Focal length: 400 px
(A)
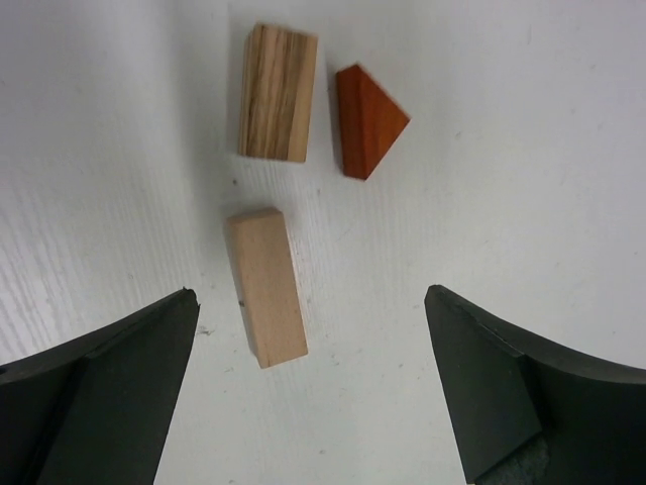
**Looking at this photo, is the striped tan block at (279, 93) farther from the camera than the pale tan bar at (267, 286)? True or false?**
false

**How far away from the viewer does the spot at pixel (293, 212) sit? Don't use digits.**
twenty-three centimetres

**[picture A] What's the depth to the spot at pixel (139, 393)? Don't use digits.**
ten centimetres

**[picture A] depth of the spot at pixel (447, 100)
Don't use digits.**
twenty-five centimetres

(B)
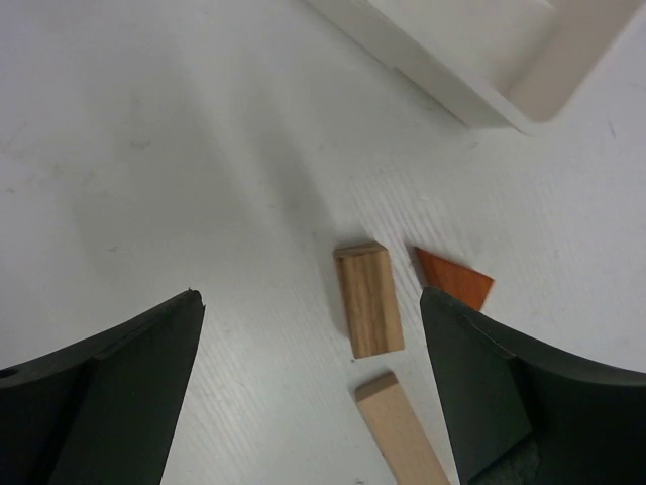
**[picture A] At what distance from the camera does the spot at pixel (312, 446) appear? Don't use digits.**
twenty-eight centimetres

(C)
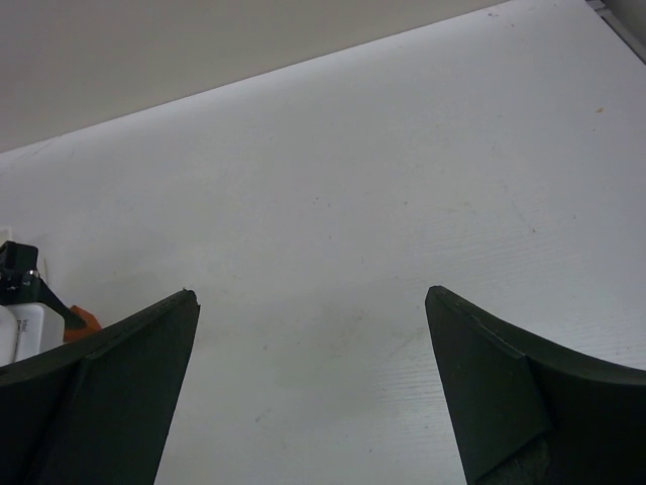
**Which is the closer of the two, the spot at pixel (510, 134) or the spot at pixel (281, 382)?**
the spot at pixel (281, 382)

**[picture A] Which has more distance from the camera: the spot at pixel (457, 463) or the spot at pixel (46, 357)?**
the spot at pixel (457, 463)

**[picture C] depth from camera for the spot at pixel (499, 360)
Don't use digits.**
nine centimetres

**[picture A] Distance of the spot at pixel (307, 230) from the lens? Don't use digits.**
twenty-four centimetres

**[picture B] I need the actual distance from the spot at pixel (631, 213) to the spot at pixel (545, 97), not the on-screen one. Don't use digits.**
eleven centimetres

